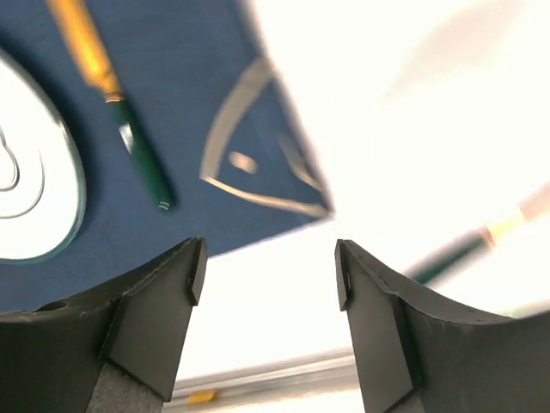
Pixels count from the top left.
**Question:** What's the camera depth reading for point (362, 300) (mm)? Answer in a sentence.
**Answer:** The range from the camera to point (362, 300) is 108 millimetres.

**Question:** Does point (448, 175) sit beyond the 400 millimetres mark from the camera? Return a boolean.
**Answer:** false

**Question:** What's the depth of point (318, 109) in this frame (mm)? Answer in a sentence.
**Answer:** The distance between the lens and point (318, 109) is 204 millimetres.

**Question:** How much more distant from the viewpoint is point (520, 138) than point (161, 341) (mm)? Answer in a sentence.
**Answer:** From the camera, point (520, 138) is more distant than point (161, 341) by 92 millimetres.

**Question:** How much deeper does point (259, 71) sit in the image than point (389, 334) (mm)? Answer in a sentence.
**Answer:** Relative to the camera, point (259, 71) is deeper than point (389, 334) by 117 millimetres.

